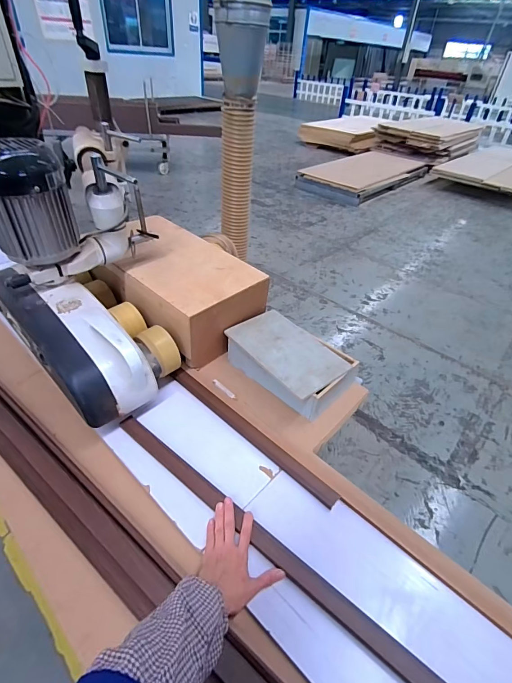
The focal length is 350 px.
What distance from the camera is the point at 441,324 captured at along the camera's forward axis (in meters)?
2.613

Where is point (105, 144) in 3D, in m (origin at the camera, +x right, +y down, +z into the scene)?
(-0.436, -0.572, 1.024)

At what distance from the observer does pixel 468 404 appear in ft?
6.783

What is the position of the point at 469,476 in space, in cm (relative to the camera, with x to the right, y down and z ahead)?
(104.2, 65.7, 172.3)

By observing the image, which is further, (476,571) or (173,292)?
(476,571)

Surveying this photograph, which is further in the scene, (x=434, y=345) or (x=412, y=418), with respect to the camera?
(x=434, y=345)

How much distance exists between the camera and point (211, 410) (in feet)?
2.667

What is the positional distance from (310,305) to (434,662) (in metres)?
2.336

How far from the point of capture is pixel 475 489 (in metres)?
1.672

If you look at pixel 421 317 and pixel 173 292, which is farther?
pixel 421 317

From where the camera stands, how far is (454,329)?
2.585 m

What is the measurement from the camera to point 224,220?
1517 mm

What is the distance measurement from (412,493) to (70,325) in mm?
1587

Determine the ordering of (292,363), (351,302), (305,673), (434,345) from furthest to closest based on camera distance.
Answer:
(351,302) → (434,345) → (292,363) → (305,673)

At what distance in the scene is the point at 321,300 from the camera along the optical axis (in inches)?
109.62

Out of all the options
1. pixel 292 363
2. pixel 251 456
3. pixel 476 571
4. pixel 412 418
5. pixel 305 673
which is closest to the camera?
pixel 305 673

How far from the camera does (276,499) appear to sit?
2.160 feet

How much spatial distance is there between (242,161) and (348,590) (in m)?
1.408

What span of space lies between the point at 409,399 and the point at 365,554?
1.624 m

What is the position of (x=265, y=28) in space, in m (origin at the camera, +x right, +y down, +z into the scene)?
(0.030, -0.983, 1.108)

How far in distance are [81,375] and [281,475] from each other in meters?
0.435

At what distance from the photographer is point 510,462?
1805mm

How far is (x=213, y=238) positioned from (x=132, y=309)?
1.261ft
